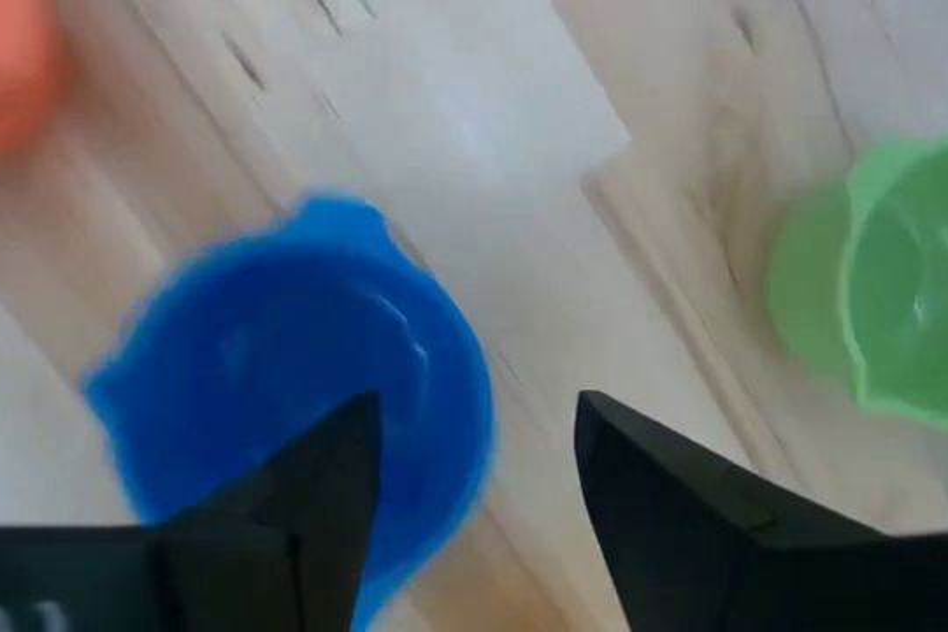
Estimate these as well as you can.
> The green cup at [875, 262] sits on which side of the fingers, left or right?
Right.
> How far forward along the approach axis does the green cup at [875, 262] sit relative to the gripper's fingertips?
0.068 metres.
